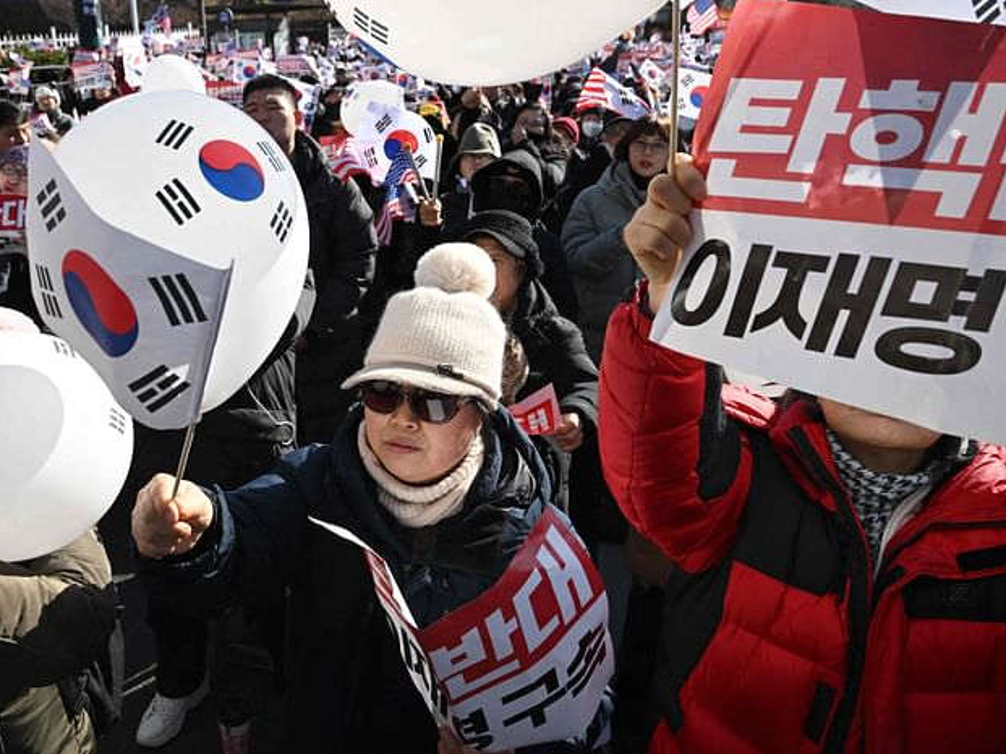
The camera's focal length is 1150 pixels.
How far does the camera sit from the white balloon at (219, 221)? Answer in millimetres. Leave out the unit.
1373
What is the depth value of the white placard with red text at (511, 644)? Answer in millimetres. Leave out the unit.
1140
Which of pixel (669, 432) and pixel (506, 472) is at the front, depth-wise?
pixel (669, 432)
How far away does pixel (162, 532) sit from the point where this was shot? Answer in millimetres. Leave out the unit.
1096
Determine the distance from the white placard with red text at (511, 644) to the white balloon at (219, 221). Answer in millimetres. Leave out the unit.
597
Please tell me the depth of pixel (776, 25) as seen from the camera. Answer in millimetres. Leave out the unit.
992
